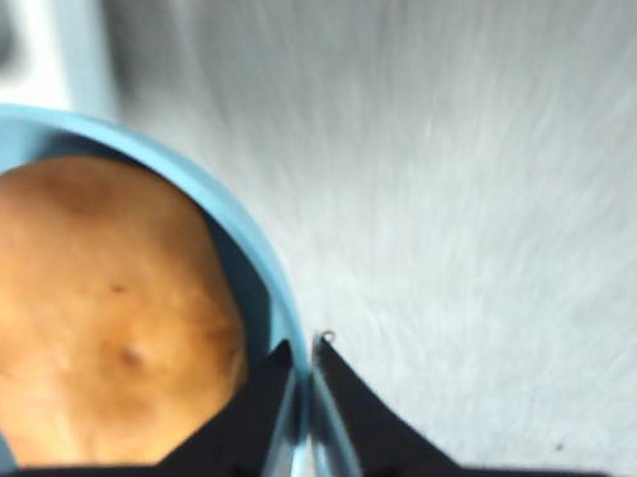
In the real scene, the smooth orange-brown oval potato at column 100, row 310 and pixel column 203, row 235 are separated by 1.1 inches, point to point.
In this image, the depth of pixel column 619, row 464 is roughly 11.1 inches.
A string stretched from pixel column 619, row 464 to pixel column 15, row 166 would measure 11.5 inches.
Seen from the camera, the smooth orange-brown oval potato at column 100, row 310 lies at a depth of 4.6 inches.
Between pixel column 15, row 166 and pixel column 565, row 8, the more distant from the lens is pixel column 565, row 8.
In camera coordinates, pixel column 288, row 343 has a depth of 4.9 inches.
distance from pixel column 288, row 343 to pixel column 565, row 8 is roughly 7.5 inches
